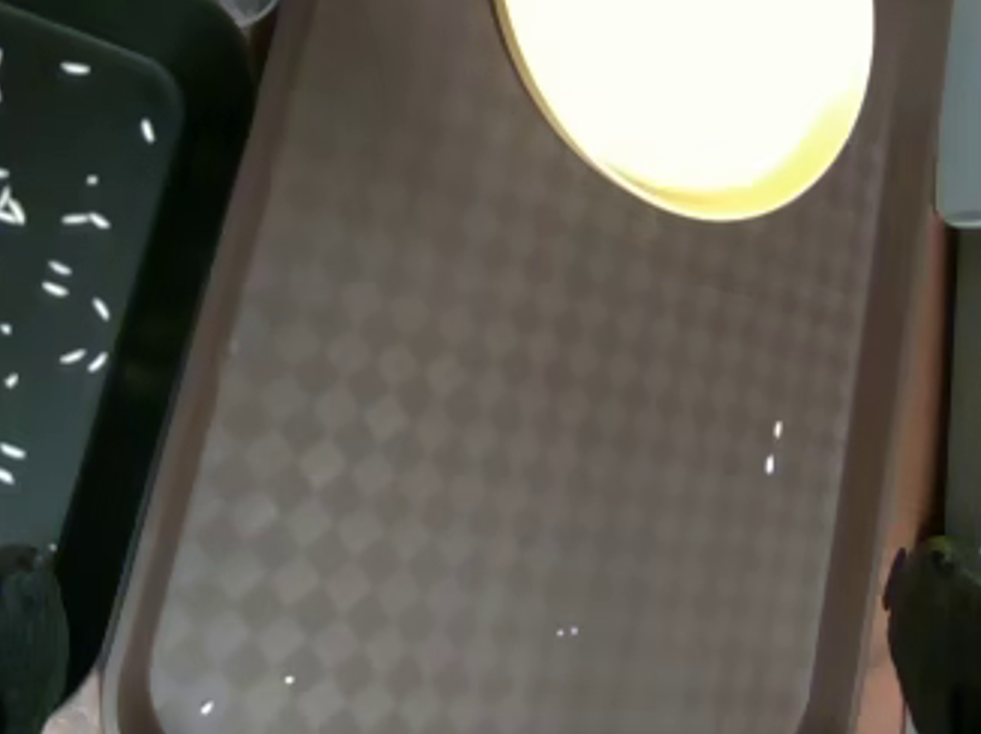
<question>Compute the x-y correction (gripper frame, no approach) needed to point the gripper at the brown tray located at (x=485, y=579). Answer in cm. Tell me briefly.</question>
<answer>Go 0.5 centimeters right and 17.3 centimeters down.</answer>
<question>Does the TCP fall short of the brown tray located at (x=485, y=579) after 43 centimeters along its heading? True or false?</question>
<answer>False</answer>
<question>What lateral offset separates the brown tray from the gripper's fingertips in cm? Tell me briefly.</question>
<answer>Estimate: 0.5 centimeters right.</answer>
